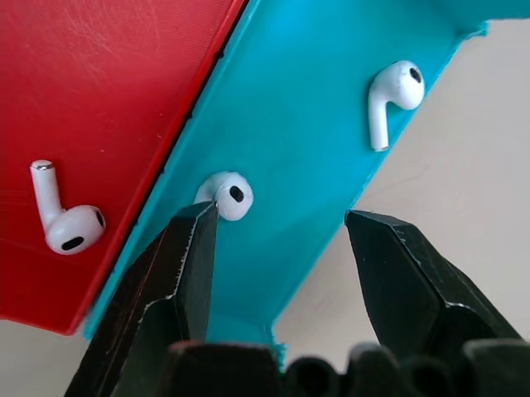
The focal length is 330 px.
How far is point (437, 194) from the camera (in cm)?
13.6
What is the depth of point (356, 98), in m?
0.116
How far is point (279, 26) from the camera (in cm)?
10.3
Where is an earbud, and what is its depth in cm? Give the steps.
Pixel: (72, 229)
Endpoints: (34, 188), (90, 245)
Span in the image = sqrt((90 - 34)^2 + (245 - 188)^2) = 80 px
True span ≈ 2.5 cm
Depth = focal length * true span / span in the image = 330 * 2.5 / 80 = 10.3 cm
